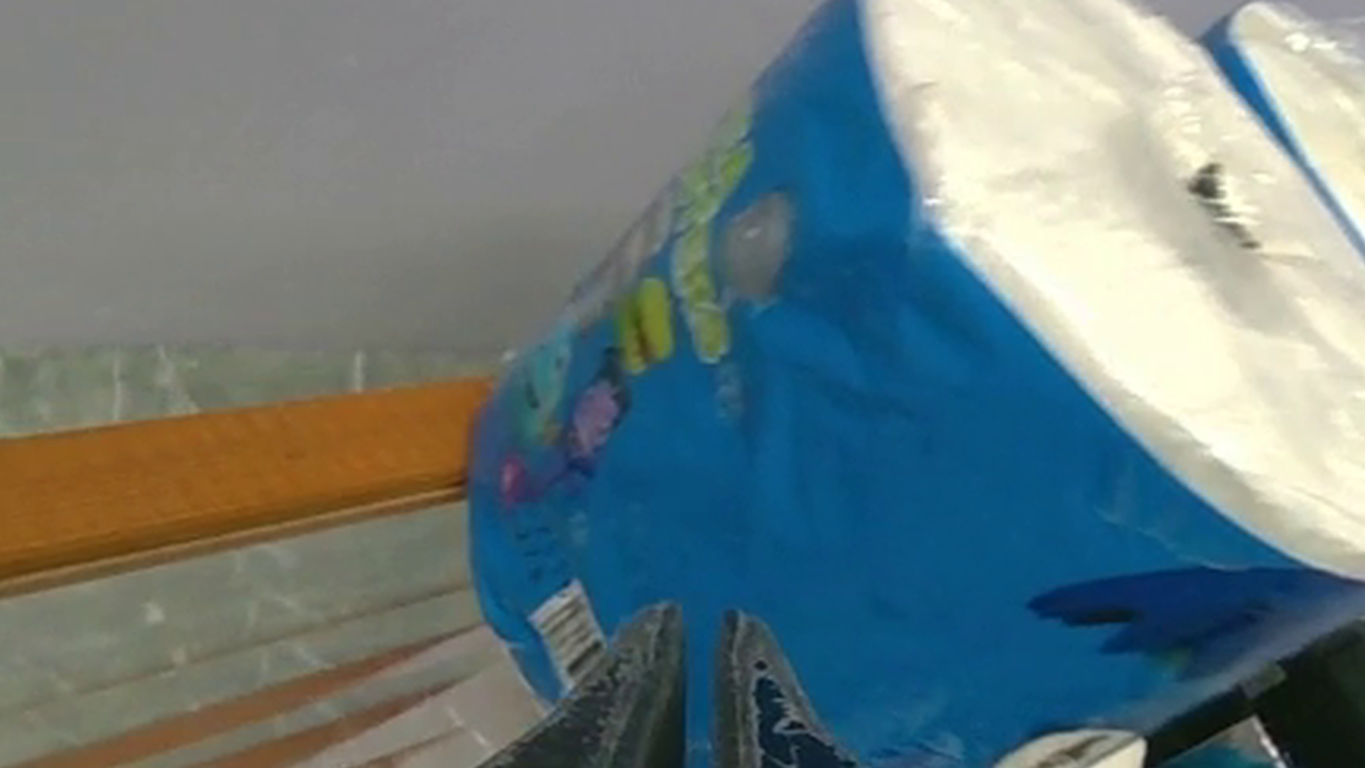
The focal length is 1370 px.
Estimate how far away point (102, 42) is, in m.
0.424
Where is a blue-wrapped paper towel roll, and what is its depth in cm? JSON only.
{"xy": [977, 399], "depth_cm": 14.9}
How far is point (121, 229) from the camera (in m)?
0.495
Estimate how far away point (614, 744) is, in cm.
10.2
